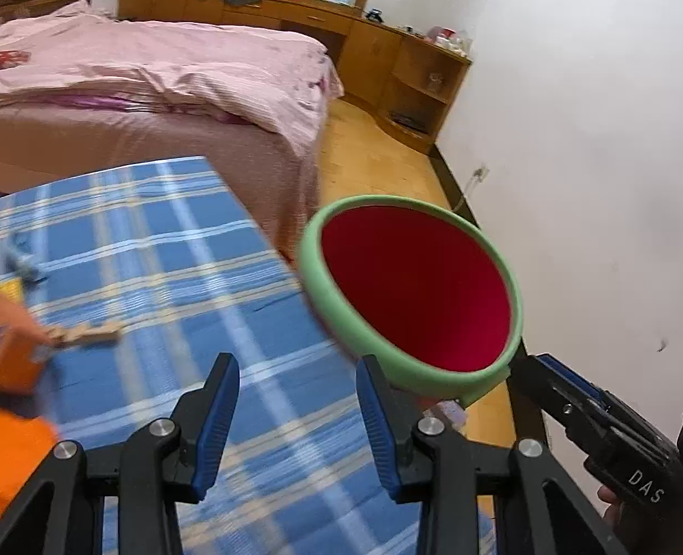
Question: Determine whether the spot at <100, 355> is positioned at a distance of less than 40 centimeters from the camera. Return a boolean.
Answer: True

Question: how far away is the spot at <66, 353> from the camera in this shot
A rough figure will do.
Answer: 17 centimeters

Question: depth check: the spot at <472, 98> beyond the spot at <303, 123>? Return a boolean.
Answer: True

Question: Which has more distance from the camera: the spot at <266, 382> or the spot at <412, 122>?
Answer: The spot at <412, 122>

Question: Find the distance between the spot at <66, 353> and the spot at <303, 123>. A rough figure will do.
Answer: 72 centimeters

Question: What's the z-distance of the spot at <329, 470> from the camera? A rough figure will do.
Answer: 19 centimeters

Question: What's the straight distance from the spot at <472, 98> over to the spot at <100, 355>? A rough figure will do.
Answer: 223 centimeters

